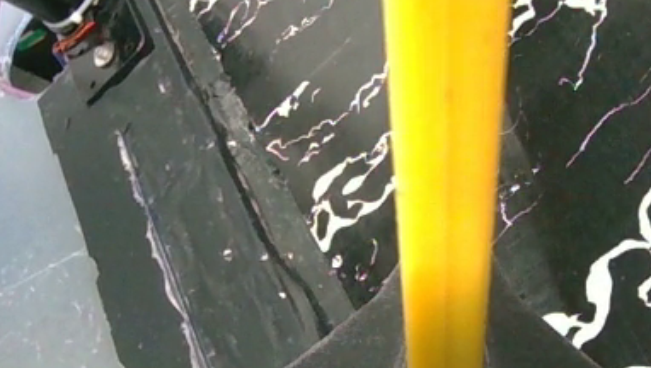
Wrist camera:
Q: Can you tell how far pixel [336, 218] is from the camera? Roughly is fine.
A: Somewhere near 41 cm.
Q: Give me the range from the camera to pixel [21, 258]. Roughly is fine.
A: That's 57 cm.
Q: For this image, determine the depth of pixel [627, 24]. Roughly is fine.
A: The depth is 33 cm.
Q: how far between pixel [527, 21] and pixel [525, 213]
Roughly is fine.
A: Looks like 10 cm.
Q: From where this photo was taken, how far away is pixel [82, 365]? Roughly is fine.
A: 50 cm.
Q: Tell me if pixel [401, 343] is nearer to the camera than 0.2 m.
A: Yes.
